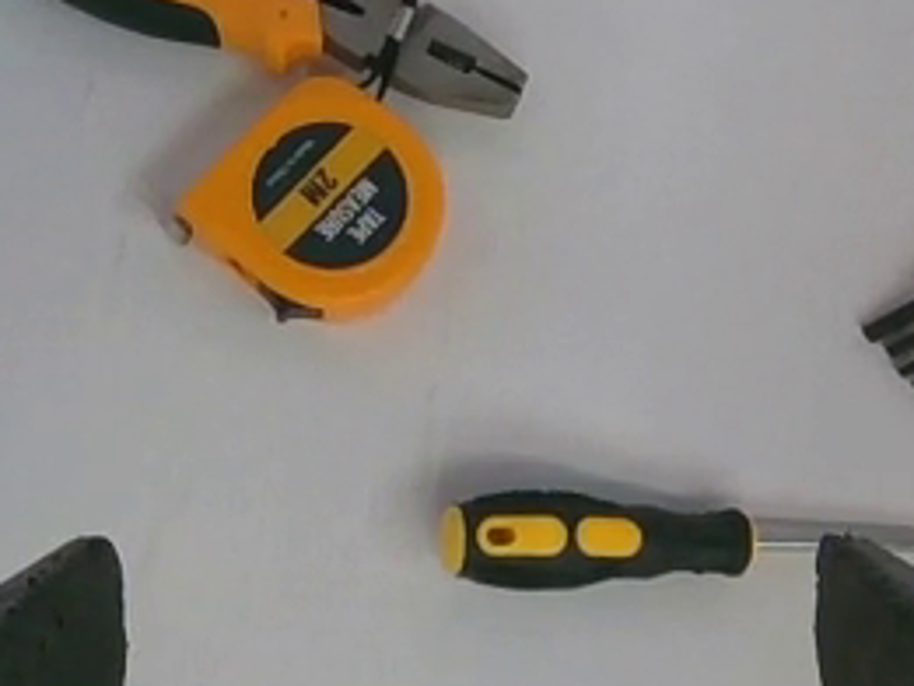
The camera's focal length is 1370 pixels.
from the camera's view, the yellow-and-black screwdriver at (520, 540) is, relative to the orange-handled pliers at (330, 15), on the right.
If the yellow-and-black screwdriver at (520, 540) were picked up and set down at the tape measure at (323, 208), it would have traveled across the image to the left.
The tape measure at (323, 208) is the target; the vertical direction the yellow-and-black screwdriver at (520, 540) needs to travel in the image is up.
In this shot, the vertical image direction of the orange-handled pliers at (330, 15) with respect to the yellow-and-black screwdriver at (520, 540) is up.
